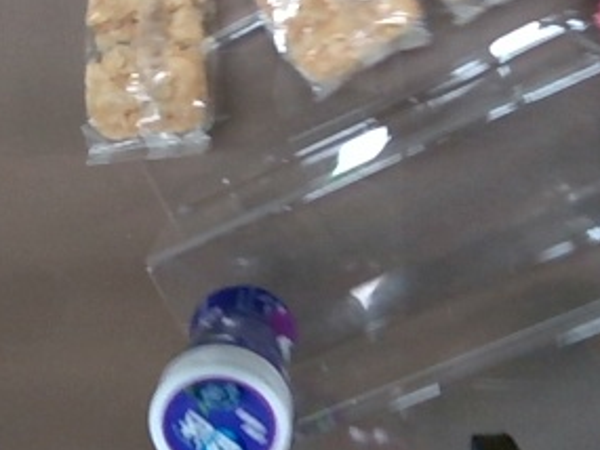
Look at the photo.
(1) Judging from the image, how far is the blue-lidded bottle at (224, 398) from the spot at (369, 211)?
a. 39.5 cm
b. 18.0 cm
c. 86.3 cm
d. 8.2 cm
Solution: b
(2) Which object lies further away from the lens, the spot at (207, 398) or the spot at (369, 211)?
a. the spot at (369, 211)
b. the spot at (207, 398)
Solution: a
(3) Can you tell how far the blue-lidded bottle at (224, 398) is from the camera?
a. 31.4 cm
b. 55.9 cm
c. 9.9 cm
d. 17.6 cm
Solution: a
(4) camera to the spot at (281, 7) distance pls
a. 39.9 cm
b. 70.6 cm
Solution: a
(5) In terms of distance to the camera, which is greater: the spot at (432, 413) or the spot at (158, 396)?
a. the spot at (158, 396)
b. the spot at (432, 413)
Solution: b
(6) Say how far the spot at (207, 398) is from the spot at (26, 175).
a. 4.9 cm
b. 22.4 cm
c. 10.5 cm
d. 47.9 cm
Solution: b
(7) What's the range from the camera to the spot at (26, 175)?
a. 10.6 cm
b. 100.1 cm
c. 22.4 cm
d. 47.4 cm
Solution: d
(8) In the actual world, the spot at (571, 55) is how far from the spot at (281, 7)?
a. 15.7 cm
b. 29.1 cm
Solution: a
